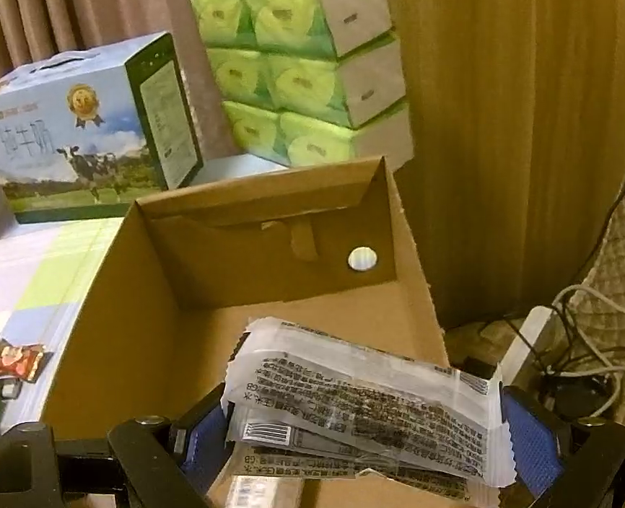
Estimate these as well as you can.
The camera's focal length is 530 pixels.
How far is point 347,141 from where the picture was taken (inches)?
22.7 inches
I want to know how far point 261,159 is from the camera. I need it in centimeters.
73.3 centimeters
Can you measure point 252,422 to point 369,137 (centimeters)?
49.9 centimeters
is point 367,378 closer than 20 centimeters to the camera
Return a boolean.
true
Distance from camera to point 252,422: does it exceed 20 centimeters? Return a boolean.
false
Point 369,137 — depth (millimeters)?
582 millimeters
